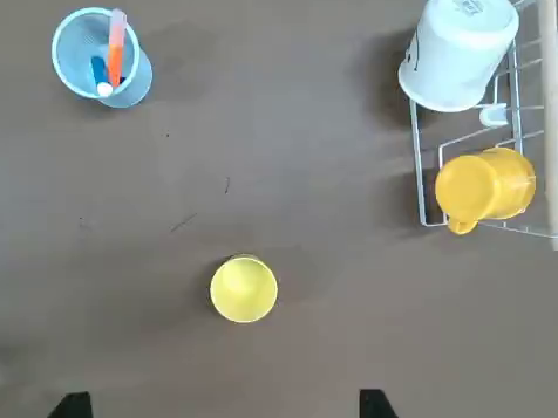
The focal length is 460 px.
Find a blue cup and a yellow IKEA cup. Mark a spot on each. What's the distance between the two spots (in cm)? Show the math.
Blue cup: at (80, 39), depth ≈ 48.7 cm
Yellow IKEA cup: at (489, 184), depth ≈ 42.3 cm
Difference across the image ≈ 44.0 cm
Depth difference = 48.7 − 42.3 = 6.4 cm
Distance = √(difference across the image² + depth difference²) = √(44.0² + 6.4²) = 44.5 cm
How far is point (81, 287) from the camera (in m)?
0.593
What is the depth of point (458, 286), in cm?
60.1
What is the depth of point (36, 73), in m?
0.554
